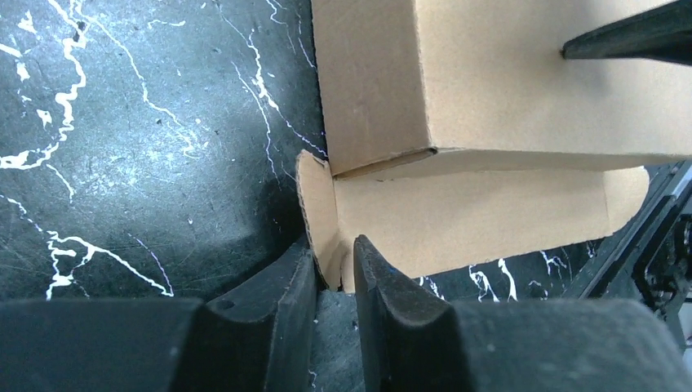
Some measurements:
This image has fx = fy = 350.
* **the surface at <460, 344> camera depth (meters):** 0.035
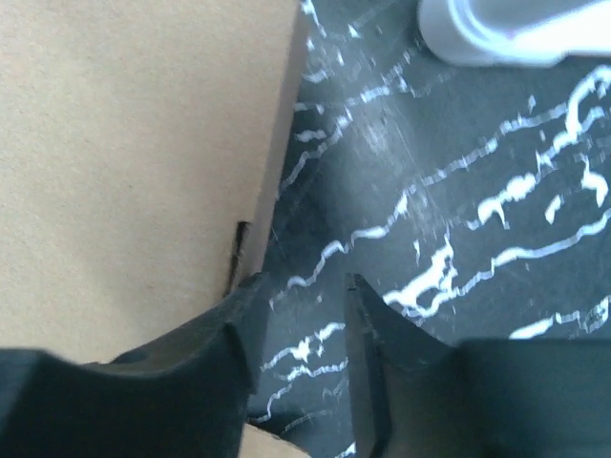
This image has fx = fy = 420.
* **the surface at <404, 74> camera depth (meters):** 0.164
